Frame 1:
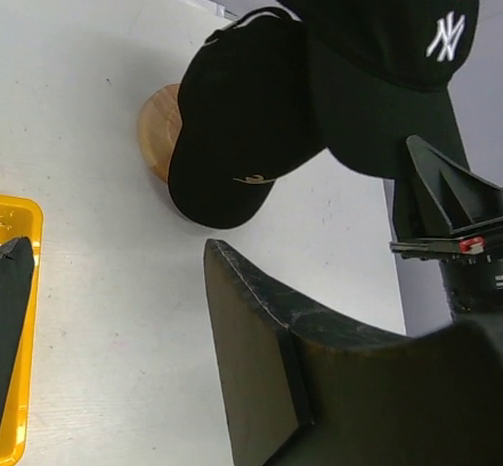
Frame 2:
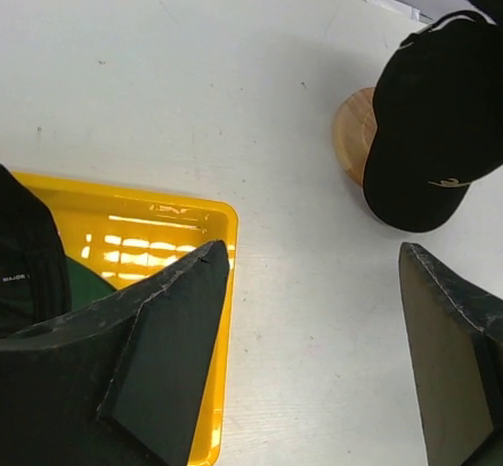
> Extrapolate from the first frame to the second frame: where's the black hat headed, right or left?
right
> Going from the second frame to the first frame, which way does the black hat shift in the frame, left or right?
left
